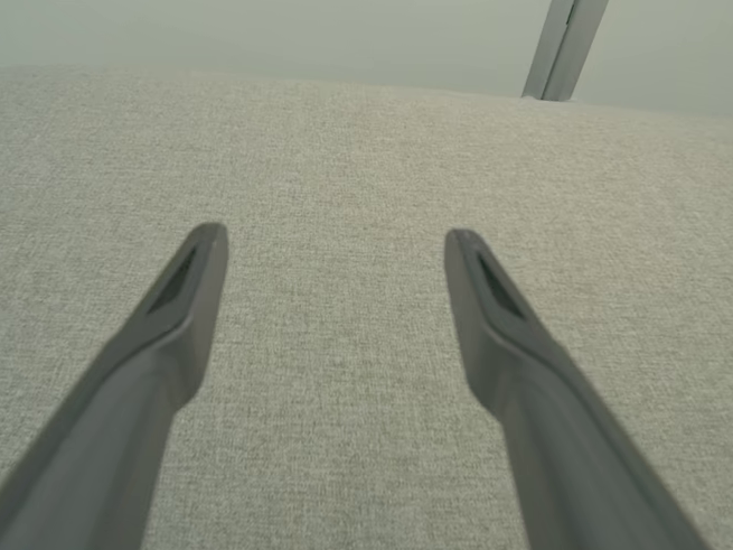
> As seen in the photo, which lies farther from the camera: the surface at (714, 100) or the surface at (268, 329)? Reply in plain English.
Given the surface at (714, 100) and the surface at (268, 329), the farther one from the lens is the surface at (714, 100).
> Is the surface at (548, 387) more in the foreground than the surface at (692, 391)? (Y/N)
Y
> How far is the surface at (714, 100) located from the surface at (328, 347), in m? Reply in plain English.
The estimated distance from the surface at (328, 347) to the surface at (714, 100) is 0.778 meters.
